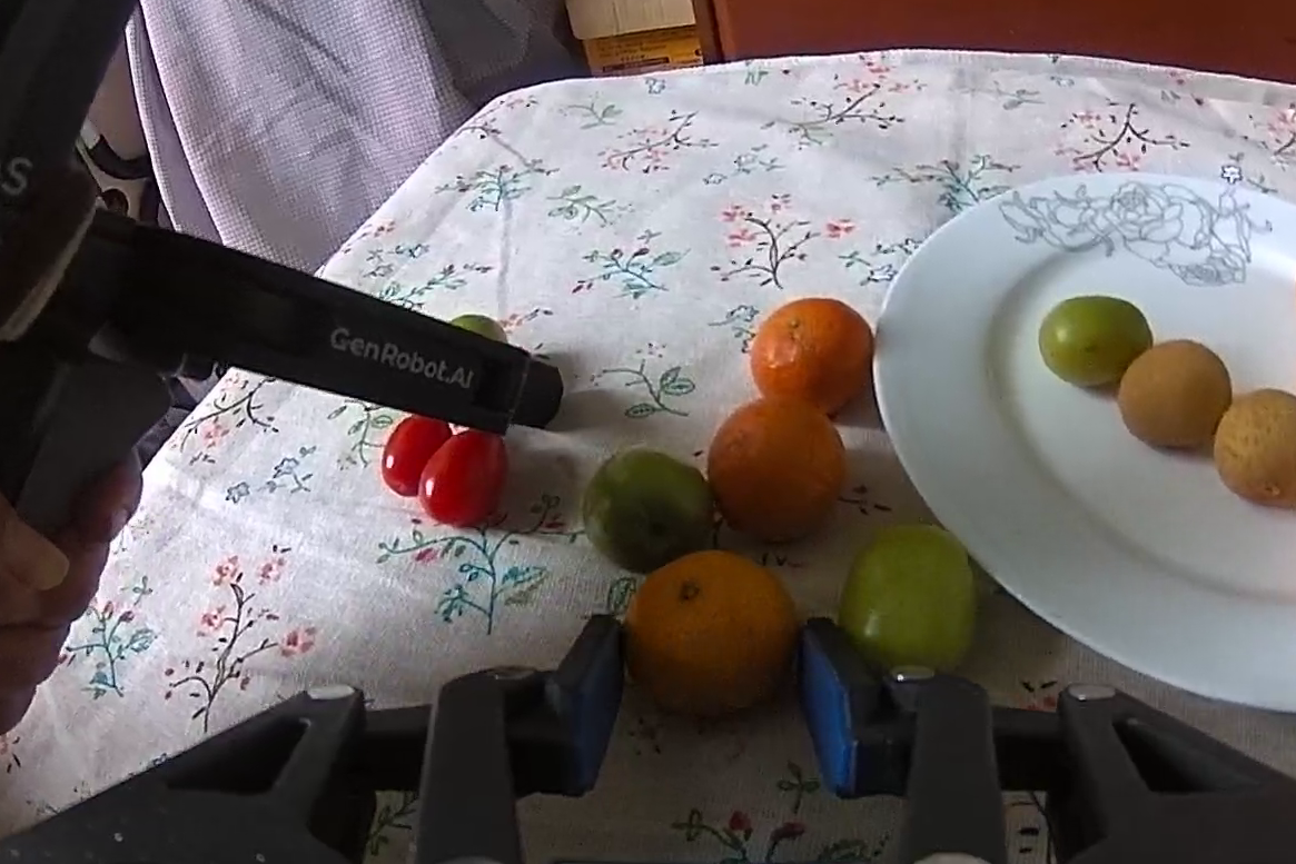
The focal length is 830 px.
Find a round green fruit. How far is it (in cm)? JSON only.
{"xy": [648, 504], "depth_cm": 17.8}
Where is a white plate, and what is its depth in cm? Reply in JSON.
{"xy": [1216, 595], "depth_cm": 15.0}
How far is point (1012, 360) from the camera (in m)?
0.21
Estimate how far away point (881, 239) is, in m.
0.27
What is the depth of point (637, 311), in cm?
27.1
